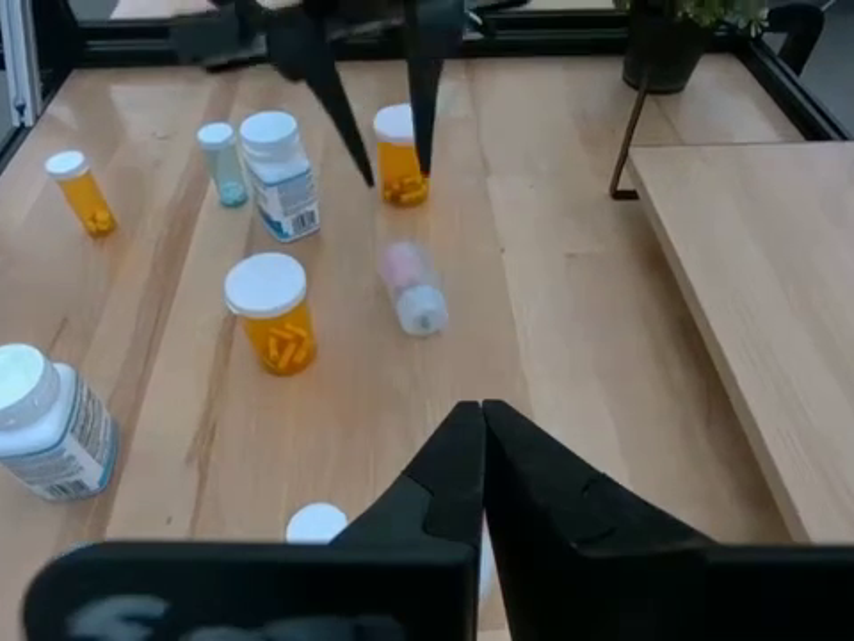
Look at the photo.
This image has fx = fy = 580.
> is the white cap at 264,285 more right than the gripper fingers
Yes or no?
No
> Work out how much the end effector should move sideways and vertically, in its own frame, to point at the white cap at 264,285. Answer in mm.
left by 99, down by 38
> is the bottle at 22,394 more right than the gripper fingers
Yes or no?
No
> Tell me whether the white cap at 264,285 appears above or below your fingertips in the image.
Above
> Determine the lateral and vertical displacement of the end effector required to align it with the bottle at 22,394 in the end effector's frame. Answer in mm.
left by 192, down by 65
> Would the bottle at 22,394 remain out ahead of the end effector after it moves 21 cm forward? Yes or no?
No
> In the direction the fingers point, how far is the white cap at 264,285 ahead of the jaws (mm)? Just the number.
211
